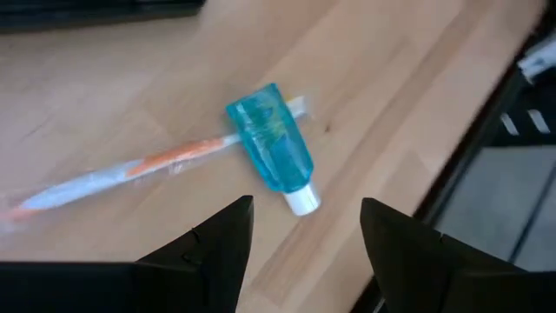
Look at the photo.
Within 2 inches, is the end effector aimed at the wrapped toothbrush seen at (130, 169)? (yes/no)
no
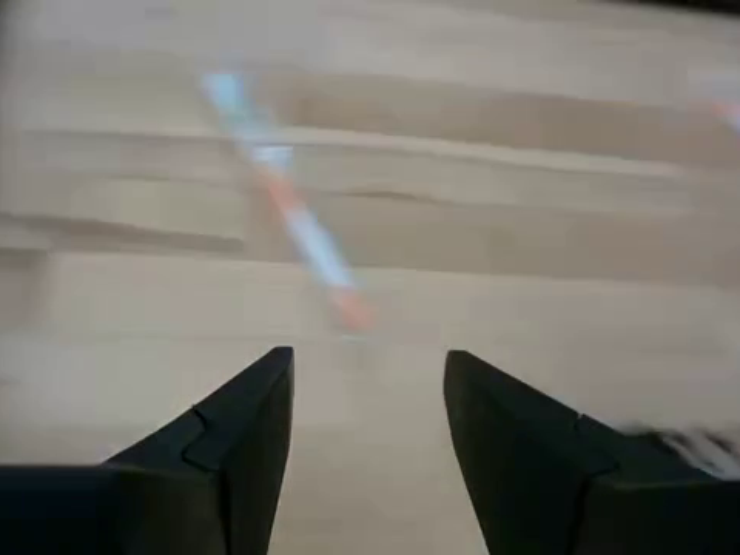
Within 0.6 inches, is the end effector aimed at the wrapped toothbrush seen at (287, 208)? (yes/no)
no
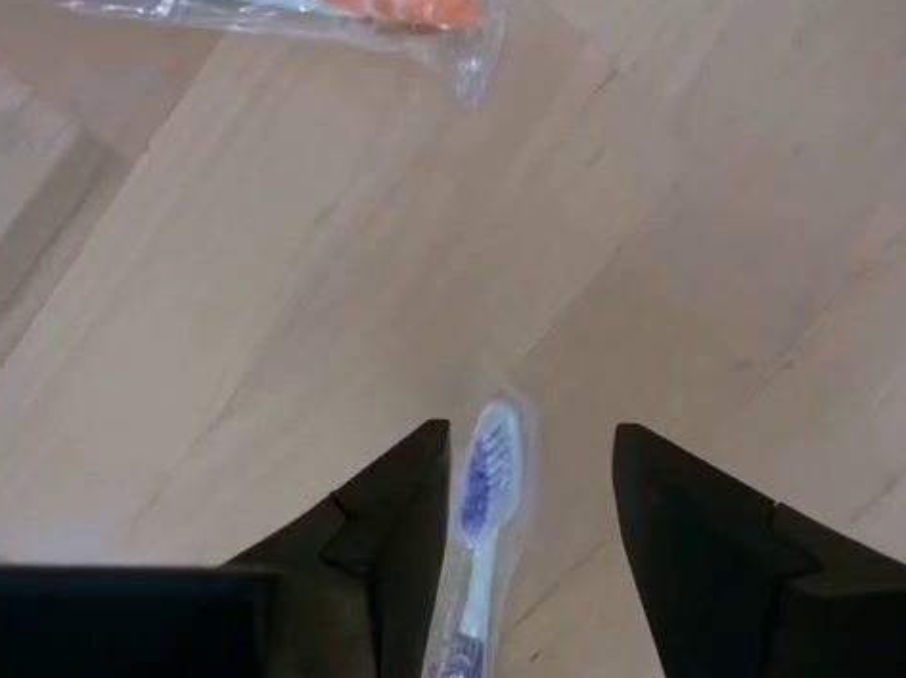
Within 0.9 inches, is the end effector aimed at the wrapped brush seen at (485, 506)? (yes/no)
no
